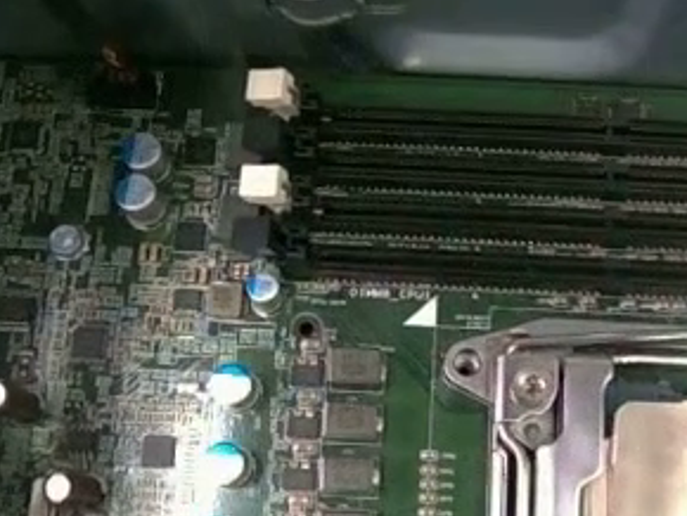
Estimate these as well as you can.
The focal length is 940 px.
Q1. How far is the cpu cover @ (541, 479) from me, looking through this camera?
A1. The scene depth at the cpu cover @ (541, 479) is 17.0 cm.

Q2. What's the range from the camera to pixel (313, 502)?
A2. Pixel (313, 502) is at a depth of 17.6 cm.

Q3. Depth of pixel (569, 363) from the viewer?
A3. Pixel (569, 363) sits 17.6 cm from the camera.

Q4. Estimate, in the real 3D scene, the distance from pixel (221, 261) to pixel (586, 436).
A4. The Euclidean distance from pixel (221, 261) to pixel (586, 436) measures 8.0 cm.

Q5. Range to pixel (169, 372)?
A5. The picture puts pixel (169, 372) at a depth of 18.8 cm.

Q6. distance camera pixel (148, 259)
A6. The camera is separated from pixel (148, 259) by 19.4 cm.

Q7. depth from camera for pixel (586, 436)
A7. Pixel (586, 436) appears at a camera distance of 17.0 cm.

